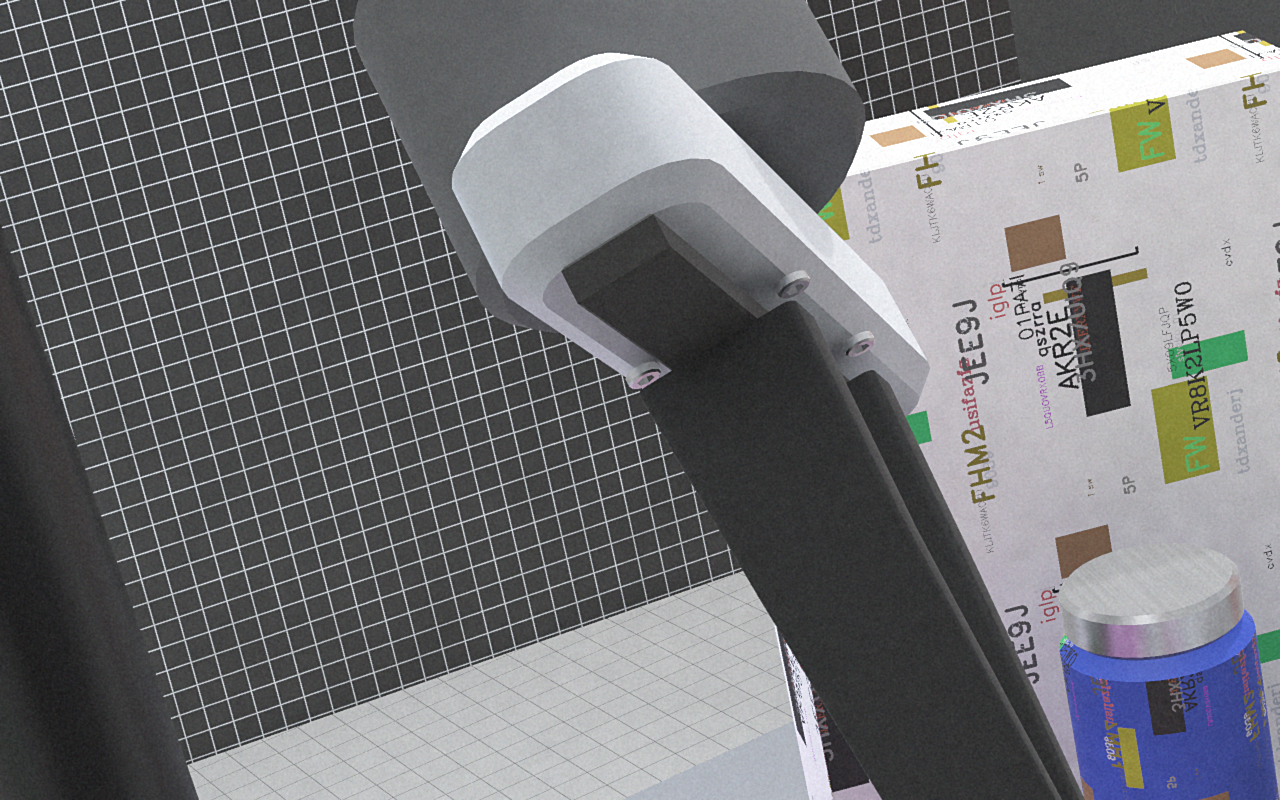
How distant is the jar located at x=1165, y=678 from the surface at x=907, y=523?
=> 50.9 cm.
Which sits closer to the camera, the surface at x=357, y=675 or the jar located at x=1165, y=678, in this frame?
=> The jar located at x=1165, y=678.
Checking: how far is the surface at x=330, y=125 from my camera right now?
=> 306.6 cm.
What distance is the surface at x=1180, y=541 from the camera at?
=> 96.1 cm.
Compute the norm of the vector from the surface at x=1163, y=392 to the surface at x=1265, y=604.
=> 8.7 cm.
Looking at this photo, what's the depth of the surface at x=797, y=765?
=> 115.9 cm.
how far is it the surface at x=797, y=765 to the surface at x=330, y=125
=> 199.5 cm.
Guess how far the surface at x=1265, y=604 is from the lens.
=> 97.3 cm.
